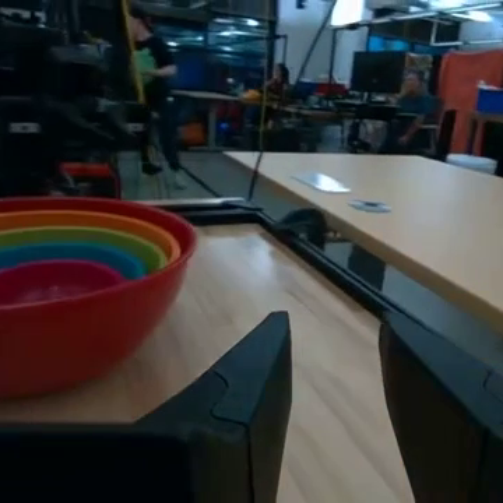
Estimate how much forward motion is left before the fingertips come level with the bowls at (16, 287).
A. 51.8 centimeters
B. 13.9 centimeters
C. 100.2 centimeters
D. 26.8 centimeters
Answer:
D
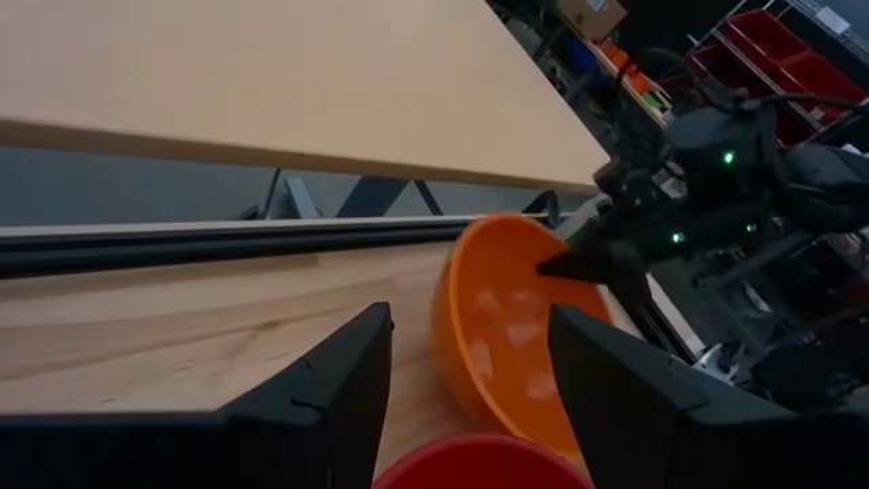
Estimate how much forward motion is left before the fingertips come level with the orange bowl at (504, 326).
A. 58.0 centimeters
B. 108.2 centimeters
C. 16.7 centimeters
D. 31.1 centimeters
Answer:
D
